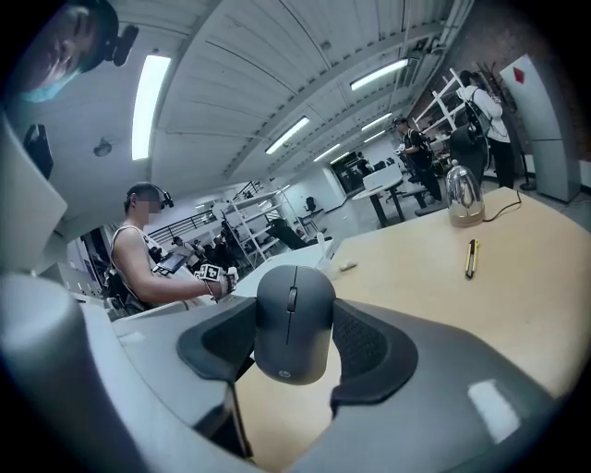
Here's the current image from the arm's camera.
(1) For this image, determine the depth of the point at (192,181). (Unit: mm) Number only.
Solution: 2679
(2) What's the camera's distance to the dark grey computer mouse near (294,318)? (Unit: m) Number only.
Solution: 0.084
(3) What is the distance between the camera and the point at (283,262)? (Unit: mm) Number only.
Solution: 1092
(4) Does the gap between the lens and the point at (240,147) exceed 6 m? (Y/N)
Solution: N
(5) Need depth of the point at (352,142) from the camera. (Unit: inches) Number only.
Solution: 182.0
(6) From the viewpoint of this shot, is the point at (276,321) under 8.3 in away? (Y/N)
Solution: Y
